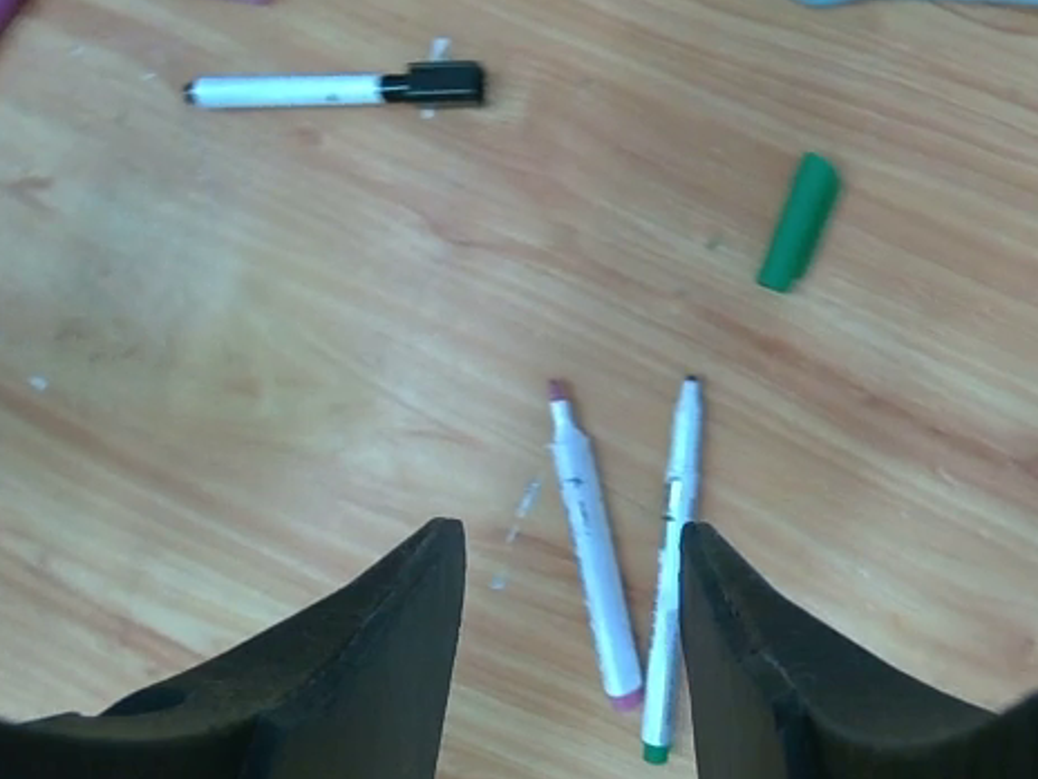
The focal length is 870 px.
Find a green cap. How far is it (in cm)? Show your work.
Position in the image: (815, 191)
Opposite edges: (778, 289), (825, 159)
Span in pixels = sqrt((825 - 778)**2 + (289 - 159)**2) = 138 px
Physical span ~ 4.1 cm
Distance from the camera = focal length * physical span / span in pixels = 870 * 4.1 / 138 = 25.8 cm
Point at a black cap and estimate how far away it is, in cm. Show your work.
Position in the image: (430, 81)
Opposite edges: (381, 83), (484, 83)
Span in pixels = 484 - 381 = 103 px
Physical span ~ 3.4 cm
Distance from the camera = focal length * physical span / span in pixels = 870 * 3.4 / 103 = 28.7 cm
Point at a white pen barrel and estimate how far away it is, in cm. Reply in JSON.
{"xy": [341, 90], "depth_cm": 28.3}
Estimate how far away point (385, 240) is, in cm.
29.6
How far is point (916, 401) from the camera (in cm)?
27.4
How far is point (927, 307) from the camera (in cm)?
27.1
